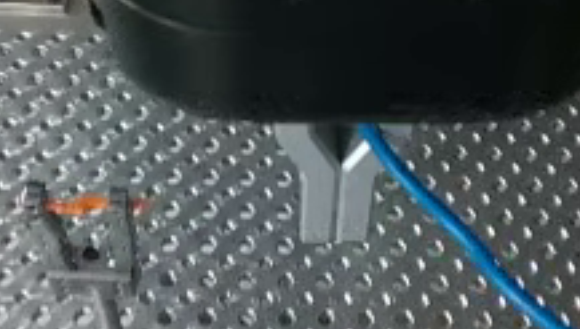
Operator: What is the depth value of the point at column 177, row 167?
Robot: around 43.9 cm
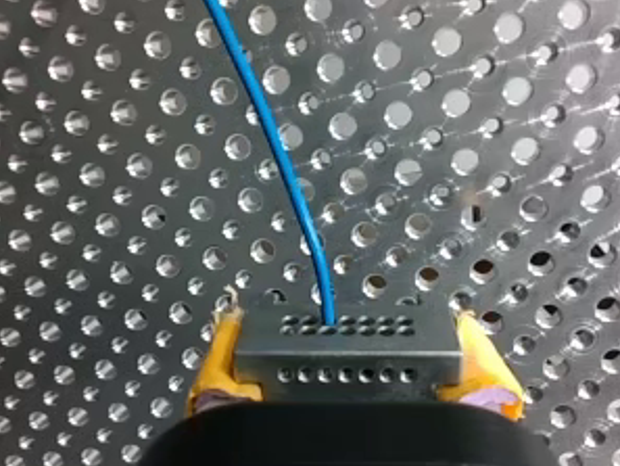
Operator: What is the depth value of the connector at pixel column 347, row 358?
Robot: around 11.2 cm
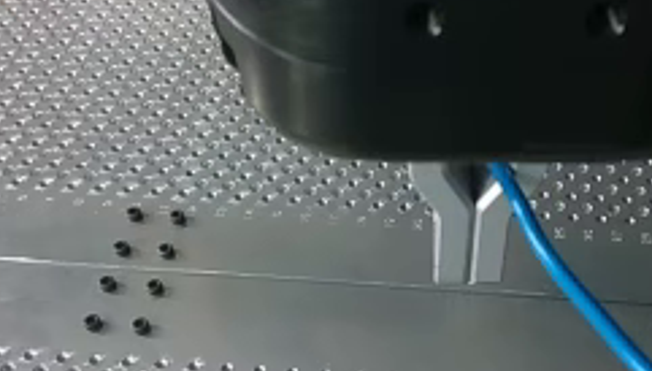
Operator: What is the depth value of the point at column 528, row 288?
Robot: around 53.0 cm
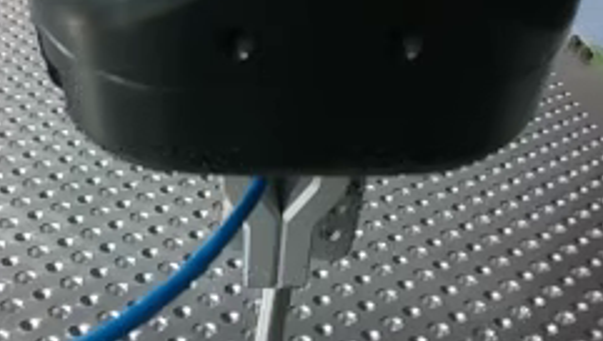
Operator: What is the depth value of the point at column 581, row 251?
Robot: around 40.9 cm
